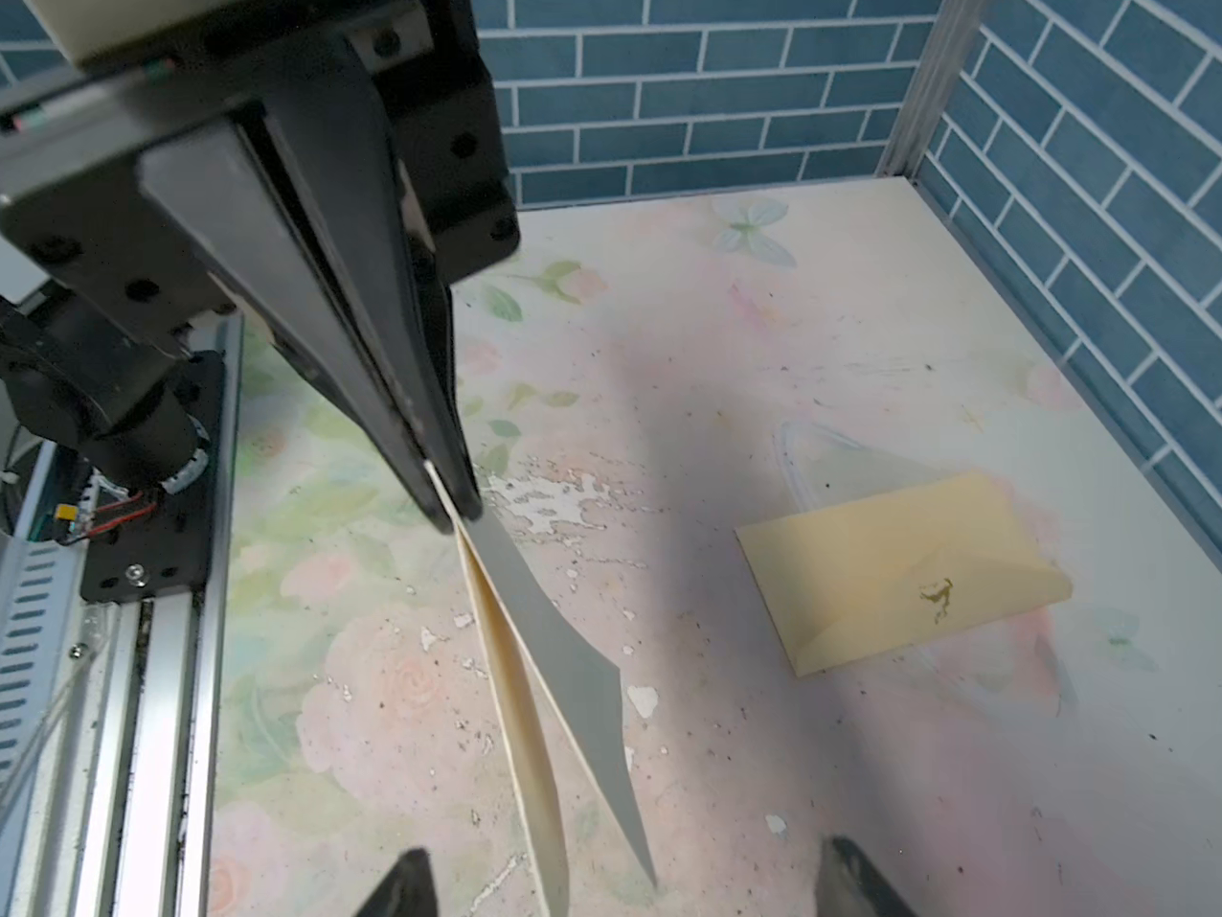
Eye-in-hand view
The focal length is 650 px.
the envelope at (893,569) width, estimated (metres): 0.110
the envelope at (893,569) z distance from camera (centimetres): 47.3
